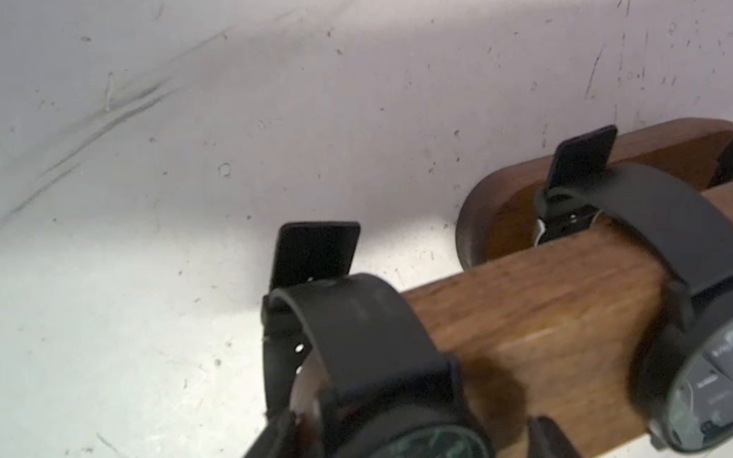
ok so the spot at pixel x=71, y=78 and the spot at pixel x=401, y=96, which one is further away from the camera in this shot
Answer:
the spot at pixel x=401, y=96
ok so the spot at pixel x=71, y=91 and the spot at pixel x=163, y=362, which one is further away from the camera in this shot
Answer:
the spot at pixel x=163, y=362
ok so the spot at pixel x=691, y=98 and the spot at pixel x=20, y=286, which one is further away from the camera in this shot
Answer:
the spot at pixel x=691, y=98
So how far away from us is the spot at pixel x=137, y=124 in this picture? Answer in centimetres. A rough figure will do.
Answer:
15 cm
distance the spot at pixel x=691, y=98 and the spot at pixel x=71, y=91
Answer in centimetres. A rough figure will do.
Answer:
23 cm
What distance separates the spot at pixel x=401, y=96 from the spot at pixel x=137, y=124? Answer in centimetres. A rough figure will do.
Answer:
8 cm
